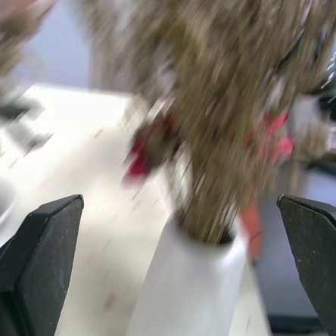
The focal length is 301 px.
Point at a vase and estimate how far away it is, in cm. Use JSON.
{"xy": [185, 296], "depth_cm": 16.2}
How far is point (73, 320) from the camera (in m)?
0.258
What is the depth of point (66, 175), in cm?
41.3
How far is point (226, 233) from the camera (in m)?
0.156
